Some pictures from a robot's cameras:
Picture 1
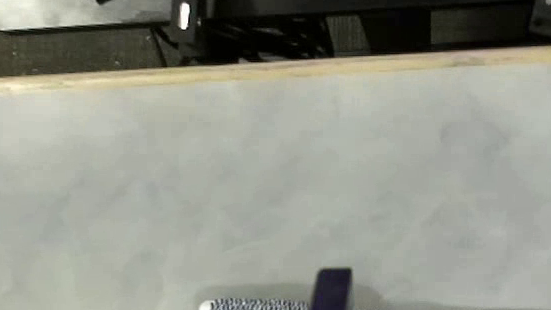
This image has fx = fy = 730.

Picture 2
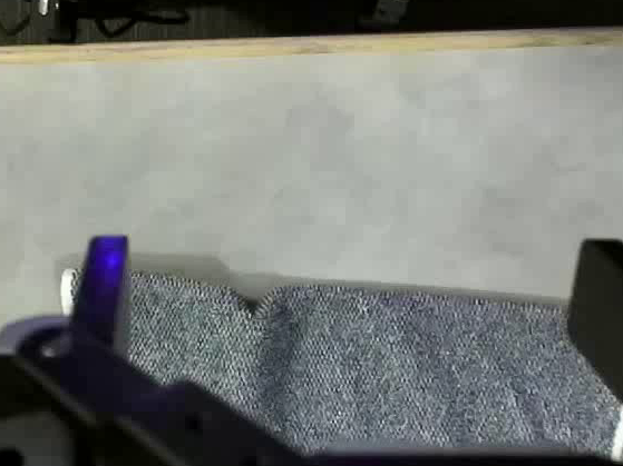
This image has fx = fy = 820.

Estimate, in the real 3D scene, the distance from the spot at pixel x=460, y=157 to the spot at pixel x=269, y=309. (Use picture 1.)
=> 0.160 m.
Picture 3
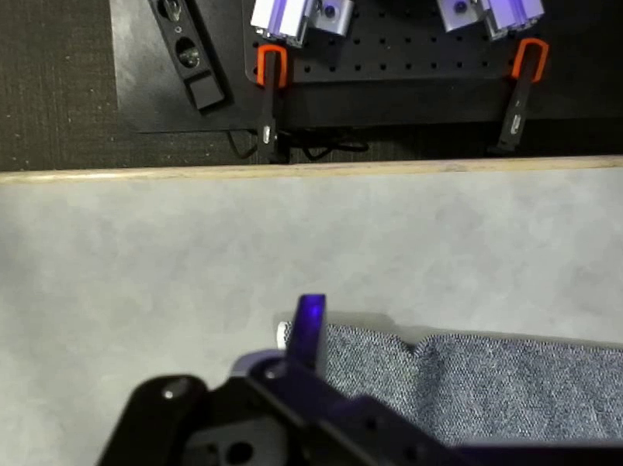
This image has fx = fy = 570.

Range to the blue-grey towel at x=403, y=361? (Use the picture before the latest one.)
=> 0.599 m.
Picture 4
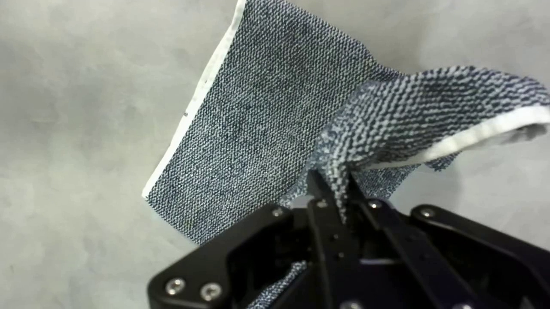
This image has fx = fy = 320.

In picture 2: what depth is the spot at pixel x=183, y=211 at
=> 0.583 m.
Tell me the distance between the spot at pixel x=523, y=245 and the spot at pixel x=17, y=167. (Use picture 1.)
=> 0.348 m.
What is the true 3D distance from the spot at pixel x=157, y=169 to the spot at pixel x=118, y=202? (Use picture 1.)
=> 0.035 m.
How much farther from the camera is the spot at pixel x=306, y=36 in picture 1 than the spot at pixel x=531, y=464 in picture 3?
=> 0.501 m.
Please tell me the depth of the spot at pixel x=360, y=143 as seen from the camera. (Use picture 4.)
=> 0.164 m.
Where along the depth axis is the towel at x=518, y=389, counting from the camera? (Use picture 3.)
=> 0.546 m.
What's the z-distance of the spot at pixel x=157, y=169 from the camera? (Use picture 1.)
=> 0.525 m.
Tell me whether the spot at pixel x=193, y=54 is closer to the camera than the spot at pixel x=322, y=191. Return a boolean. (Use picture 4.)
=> False
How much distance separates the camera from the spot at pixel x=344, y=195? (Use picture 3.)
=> 0.578 m.
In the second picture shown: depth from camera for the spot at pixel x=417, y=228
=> 0.602 m.
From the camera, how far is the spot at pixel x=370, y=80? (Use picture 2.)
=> 0.579 m.
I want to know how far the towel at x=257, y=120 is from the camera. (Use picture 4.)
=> 0.315 m.
